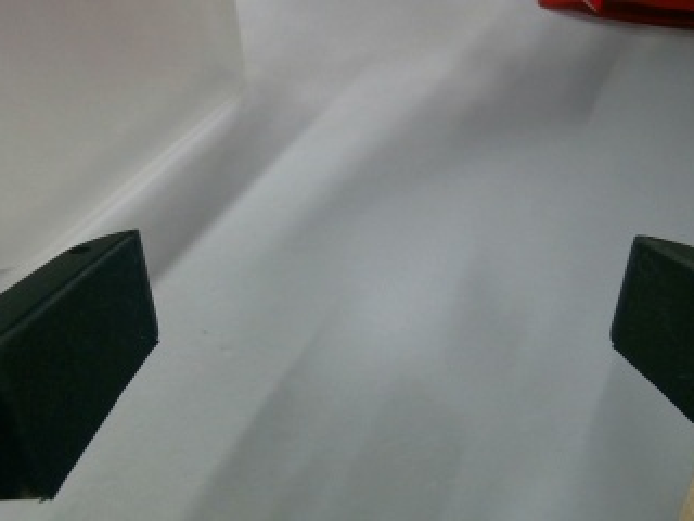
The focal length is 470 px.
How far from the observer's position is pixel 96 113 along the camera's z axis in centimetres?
14.7

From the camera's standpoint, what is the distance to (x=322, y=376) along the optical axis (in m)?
0.139

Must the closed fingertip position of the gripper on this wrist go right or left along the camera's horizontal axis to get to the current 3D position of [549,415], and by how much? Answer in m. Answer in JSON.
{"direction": "right", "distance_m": 0.045}

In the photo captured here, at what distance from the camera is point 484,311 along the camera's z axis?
0.481 ft

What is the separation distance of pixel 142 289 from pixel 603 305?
13.2cm

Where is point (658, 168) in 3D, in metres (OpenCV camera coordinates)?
(0.116, -0.034, 0.173)

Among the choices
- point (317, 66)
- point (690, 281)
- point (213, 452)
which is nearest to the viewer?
point (690, 281)

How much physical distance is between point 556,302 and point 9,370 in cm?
13.9

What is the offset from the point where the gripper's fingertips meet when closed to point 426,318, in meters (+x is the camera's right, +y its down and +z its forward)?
(0.013, 0.011, 0.034)

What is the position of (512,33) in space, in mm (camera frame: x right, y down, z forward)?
(78, -106, 218)

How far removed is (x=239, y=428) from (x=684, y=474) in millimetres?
118

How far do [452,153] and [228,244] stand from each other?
9.2cm

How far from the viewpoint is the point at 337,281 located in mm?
155

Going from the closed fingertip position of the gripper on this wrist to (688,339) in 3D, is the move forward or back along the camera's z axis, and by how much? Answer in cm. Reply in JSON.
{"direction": "back", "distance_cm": 4.4}

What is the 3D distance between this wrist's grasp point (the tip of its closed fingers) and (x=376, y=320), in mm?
37

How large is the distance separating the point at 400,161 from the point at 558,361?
9.1 centimetres

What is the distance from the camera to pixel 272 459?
0.127 meters

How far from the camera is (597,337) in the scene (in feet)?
0.459

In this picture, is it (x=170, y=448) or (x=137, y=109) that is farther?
(x=137, y=109)

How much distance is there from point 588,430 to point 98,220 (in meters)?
0.175

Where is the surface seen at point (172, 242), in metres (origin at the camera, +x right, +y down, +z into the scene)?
(-0.062, -0.007, 0.167)

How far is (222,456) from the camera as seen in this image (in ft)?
0.421

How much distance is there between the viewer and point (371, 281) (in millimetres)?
155

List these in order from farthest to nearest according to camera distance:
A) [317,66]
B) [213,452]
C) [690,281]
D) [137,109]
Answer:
1. [317,66]
2. [137,109]
3. [213,452]
4. [690,281]

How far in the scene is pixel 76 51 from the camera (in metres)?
0.131

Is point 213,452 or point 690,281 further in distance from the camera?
point 213,452

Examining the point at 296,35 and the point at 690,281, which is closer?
the point at 690,281
